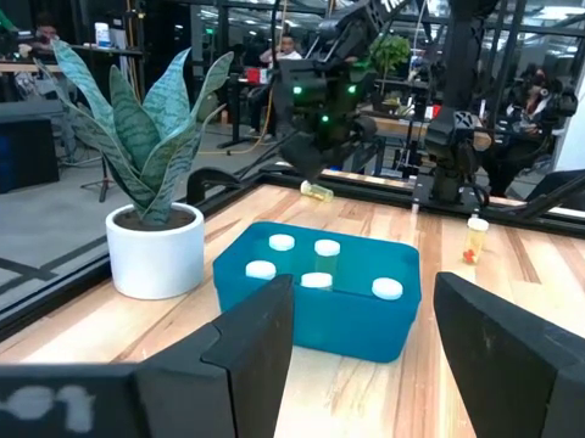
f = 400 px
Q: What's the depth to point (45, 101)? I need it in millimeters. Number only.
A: 3799
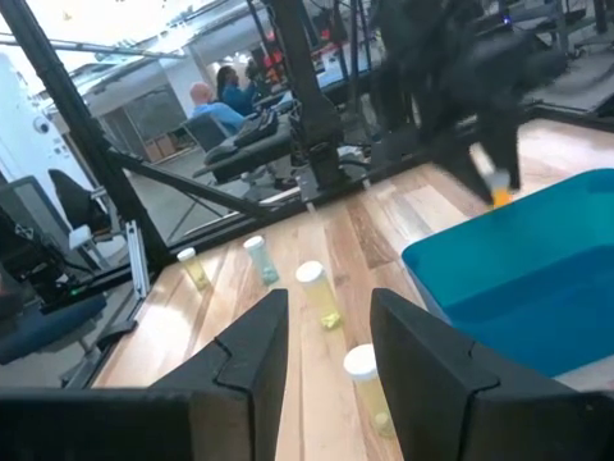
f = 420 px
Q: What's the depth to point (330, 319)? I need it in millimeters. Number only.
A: 421
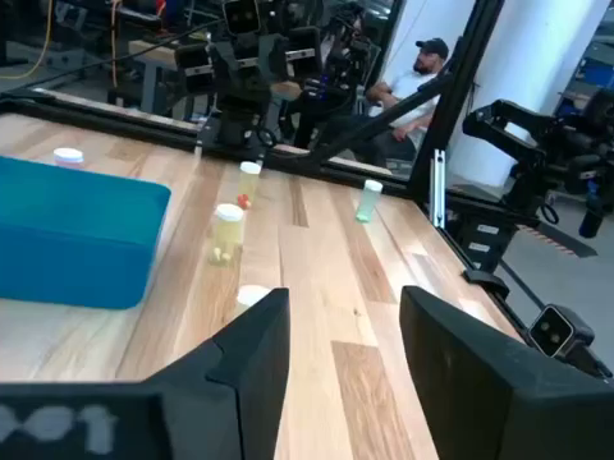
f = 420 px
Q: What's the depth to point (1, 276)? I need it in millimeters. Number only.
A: 313
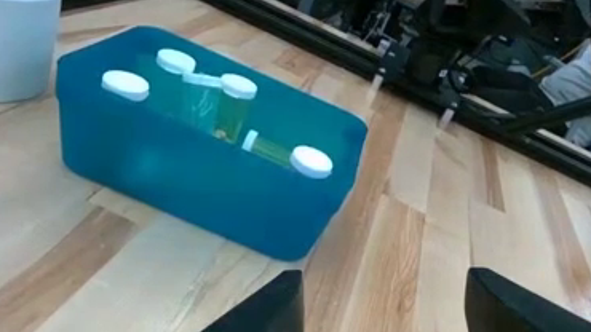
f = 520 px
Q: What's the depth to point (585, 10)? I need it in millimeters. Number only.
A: 480
